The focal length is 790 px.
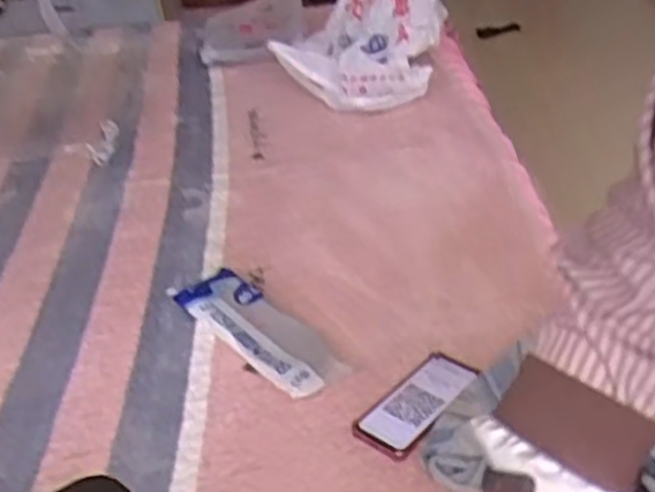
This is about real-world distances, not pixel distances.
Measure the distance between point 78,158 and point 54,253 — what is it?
0.31 metres

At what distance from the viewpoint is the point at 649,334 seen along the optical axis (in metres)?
0.38

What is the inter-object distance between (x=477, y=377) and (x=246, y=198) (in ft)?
2.22

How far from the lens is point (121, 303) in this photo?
124.6cm

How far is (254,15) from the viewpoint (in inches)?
91.13

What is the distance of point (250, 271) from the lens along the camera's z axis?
1.26 m

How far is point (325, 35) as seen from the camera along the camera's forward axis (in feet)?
6.50

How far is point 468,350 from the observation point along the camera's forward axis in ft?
3.35

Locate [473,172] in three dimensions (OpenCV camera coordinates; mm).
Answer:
(275, -138, 1483)

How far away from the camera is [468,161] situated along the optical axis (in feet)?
5.00

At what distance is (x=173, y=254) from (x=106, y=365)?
0.27 metres

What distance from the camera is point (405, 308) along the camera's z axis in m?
1.12

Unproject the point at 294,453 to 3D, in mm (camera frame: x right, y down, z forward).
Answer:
(-38, 241, 920)

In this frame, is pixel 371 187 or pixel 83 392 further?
pixel 371 187

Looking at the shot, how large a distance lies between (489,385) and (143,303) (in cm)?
58.9

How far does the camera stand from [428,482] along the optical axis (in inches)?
33.22

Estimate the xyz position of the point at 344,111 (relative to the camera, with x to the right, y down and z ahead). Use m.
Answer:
(0.039, -0.289, 1.744)

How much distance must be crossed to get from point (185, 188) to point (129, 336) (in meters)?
0.45

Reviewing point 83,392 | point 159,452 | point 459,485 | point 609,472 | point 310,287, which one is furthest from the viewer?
point 310,287

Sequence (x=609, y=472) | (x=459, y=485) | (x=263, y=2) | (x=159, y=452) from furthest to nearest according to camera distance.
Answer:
(x=263, y=2) → (x=159, y=452) → (x=459, y=485) → (x=609, y=472)

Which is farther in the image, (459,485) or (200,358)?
(200,358)

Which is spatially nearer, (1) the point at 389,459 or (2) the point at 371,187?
(1) the point at 389,459

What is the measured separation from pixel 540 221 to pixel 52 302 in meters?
0.79
